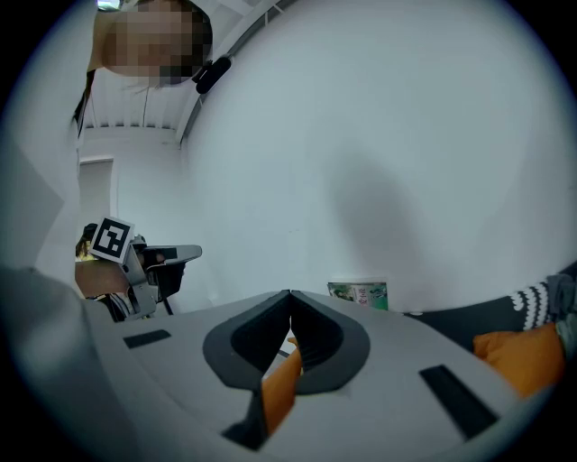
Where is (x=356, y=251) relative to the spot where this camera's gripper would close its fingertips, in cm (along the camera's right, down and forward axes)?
(23.0, 3.2, 31.8)

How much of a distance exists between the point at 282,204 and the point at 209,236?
0.981 meters

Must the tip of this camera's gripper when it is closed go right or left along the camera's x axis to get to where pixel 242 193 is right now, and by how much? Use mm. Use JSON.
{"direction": "left", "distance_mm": 270}

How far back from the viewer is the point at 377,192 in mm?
361

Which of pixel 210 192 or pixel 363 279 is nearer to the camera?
pixel 363 279

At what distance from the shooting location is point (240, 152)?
2.451 ft

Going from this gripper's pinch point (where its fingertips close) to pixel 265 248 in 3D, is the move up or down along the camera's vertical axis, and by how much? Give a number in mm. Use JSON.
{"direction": "down", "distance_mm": 68}

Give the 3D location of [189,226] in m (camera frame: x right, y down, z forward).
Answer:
(-1.284, 0.002, 1.518)

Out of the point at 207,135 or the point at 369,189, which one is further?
the point at 207,135

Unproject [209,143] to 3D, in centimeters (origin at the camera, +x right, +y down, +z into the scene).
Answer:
(-72.8, -75.3, 101.9)

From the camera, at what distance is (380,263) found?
0.378 meters

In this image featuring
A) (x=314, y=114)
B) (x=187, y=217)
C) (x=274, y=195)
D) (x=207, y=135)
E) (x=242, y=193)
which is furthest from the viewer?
(x=187, y=217)

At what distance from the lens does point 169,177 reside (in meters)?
1.416

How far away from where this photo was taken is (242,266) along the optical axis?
0.888 metres

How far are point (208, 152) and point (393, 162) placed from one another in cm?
135.6

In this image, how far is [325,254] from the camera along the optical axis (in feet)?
1.634

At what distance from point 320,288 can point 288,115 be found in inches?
30.07

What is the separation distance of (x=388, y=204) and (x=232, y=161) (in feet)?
2.924

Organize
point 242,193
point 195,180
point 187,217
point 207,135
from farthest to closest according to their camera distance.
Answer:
1. point 187,217
2. point 195,180
3. point 207,135
4. point 242,193

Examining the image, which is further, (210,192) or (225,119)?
(210,192)

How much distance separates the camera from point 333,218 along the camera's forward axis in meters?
0.464

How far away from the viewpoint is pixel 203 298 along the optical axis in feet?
4.783

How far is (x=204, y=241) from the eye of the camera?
132.6 centimetres

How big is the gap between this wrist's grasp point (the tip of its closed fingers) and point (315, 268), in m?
0.459

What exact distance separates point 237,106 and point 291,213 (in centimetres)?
86.8

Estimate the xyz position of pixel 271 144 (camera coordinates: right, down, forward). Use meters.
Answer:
(-0.086, -0.386, 0.589)

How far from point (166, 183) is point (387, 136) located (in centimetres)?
220.8
